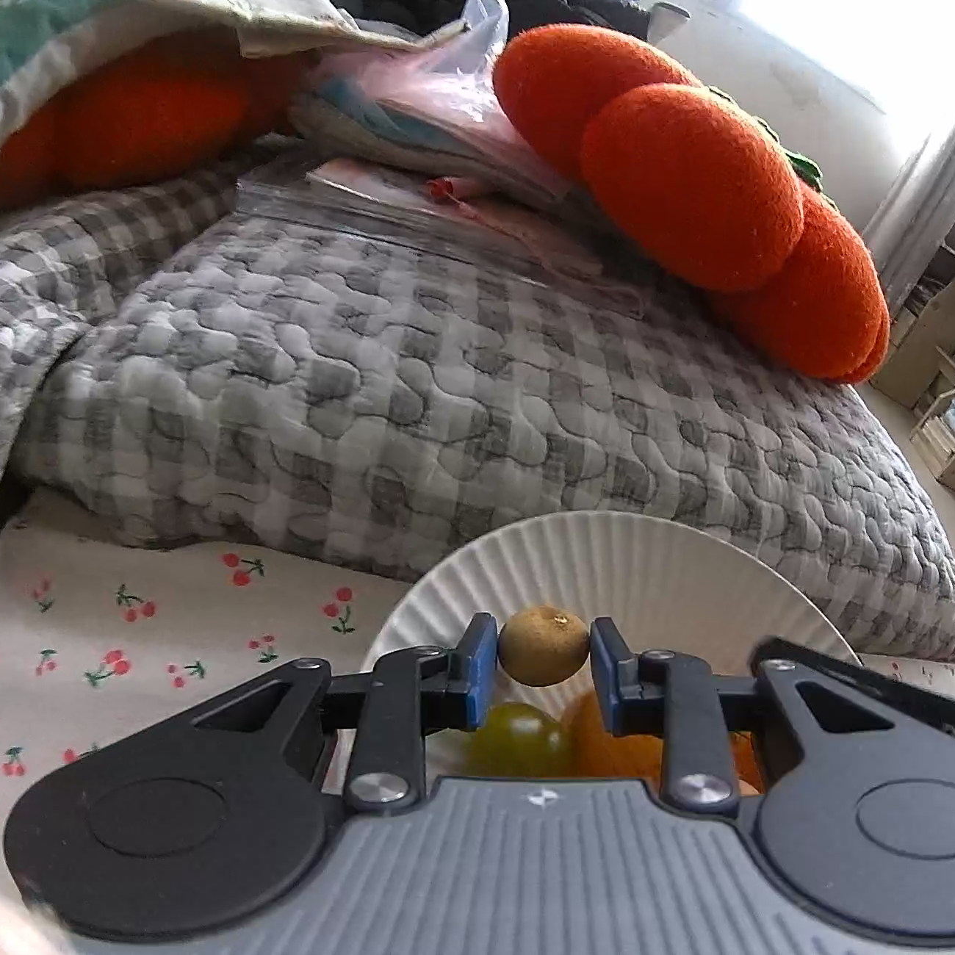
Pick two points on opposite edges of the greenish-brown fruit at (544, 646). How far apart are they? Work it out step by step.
Real size ~ 2.3 cm
Endpoints: (544, 604), (544, 687)
Size in pixels = 687 - 604 = 83 px
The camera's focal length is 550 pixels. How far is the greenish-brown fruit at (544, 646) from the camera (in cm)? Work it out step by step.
Distance = focal length * real size / size in pixels = 550 * 2.3 / 83 = 15.2 cm
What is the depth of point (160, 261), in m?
0.241
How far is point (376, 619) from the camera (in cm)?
19.2
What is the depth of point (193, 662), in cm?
15.4
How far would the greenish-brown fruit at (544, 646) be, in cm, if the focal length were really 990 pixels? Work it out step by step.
Distance = focal length * real size / size in pixels = 990 * 2.3 / 83 = 27.4 cm
